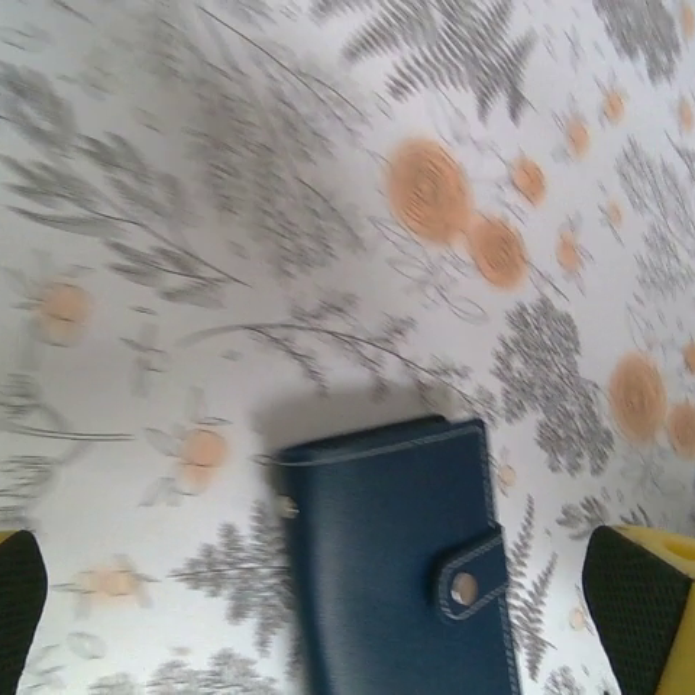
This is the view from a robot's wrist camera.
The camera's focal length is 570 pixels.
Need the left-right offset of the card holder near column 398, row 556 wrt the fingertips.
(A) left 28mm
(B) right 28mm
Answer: B
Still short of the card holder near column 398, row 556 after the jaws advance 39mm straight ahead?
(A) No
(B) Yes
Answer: B
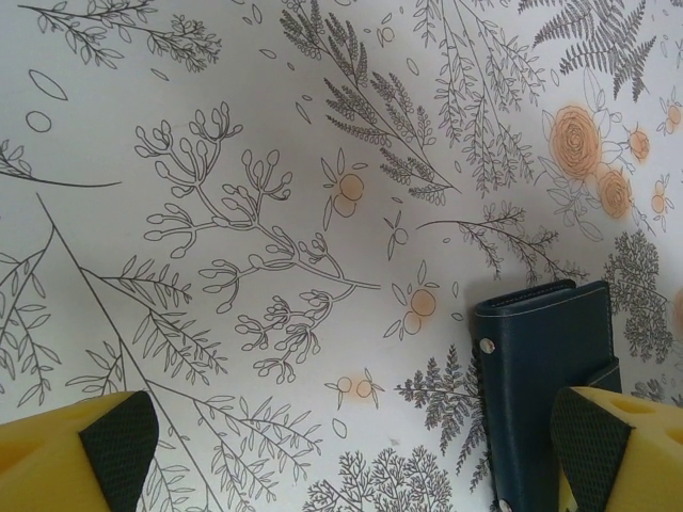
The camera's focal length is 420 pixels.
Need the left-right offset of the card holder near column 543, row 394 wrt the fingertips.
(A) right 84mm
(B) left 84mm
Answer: A
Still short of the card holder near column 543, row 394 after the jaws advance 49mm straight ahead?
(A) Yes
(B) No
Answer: A
